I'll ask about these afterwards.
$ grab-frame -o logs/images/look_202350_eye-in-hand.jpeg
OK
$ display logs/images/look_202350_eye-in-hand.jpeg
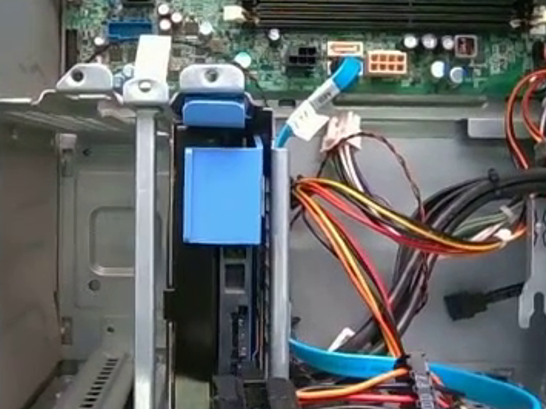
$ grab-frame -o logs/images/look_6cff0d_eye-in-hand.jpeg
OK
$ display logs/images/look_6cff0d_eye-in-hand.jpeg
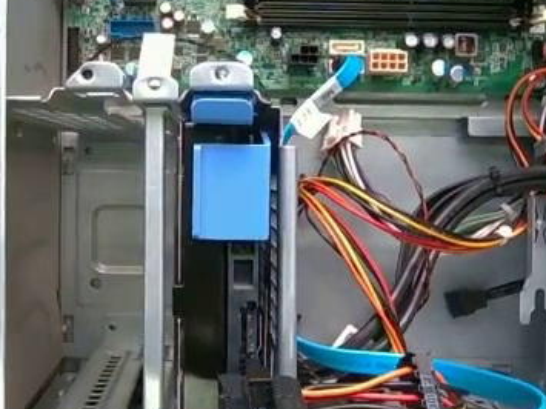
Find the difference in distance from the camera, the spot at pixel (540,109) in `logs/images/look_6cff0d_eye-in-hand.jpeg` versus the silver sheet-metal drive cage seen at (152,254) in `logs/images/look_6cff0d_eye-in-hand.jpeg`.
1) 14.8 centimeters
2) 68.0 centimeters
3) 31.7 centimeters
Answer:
1
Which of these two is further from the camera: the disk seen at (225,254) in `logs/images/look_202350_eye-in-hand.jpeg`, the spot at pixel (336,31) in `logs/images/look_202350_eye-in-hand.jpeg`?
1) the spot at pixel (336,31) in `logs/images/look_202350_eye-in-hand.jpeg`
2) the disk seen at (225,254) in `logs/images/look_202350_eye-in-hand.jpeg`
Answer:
1
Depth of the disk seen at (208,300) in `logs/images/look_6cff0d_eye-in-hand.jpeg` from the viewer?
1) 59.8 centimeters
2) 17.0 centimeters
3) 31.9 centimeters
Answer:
2
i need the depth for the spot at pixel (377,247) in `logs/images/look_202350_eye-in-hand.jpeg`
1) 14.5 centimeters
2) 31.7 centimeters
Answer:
2
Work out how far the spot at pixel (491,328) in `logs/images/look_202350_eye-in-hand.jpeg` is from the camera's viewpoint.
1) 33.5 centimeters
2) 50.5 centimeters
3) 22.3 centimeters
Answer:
1
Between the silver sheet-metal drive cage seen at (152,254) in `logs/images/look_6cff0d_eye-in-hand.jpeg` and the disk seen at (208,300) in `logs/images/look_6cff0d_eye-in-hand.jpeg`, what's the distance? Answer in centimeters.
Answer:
2.0 centimeters
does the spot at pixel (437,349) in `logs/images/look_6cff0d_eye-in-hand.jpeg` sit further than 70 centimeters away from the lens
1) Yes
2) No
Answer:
2
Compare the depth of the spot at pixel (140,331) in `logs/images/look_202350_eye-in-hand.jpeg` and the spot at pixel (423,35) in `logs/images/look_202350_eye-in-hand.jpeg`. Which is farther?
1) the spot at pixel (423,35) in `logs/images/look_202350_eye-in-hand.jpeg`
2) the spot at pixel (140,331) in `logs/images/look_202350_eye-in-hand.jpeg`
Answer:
1
